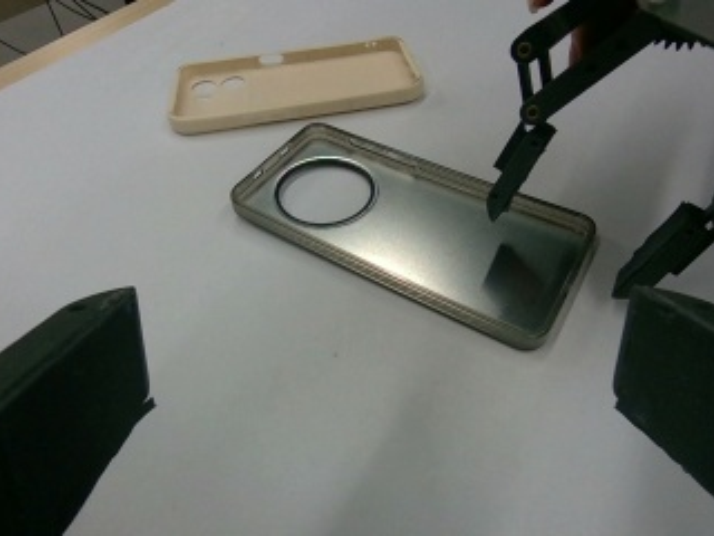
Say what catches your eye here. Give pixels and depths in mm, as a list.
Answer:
- smoky translucent phone case [404,224]: 248 mm
- beige phone case [300,85]: 343 mm

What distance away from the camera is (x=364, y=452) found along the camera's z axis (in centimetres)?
17.2

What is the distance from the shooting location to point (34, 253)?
0.246 meters

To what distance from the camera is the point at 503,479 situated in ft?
0.539

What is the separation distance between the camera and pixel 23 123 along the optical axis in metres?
0.333

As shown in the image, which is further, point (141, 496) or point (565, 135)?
point (565, 135)

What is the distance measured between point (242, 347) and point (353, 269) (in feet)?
0.206

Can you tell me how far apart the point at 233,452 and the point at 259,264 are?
0.300ft

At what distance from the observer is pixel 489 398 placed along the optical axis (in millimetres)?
184

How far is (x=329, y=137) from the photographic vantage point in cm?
30.1

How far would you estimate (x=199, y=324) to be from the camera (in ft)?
0.694

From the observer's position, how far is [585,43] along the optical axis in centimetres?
17.1

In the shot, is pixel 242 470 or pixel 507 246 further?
pixel 507 246

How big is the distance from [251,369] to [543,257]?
14.2 centimetres

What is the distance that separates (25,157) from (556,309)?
32.9 cm

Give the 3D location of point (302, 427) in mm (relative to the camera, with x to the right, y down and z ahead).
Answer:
(-20, 59, 179)

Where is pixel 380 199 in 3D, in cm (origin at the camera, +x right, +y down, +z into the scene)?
(1.2, -3.7, 26.2)

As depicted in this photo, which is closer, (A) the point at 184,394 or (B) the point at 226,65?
(A) the point at 184,394
